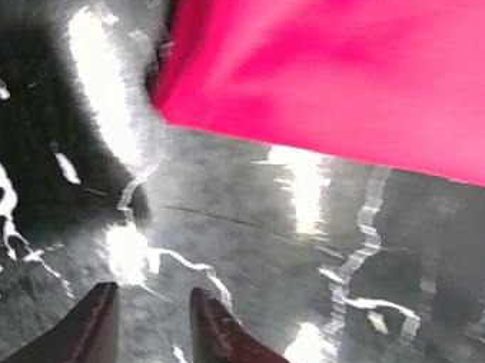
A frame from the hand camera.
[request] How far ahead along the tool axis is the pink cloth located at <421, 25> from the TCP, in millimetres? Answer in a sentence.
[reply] The approach depth from the fingertips to the pink cloth located at <421, 25> is about 53 millimeters.
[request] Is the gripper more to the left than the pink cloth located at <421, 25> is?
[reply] yes
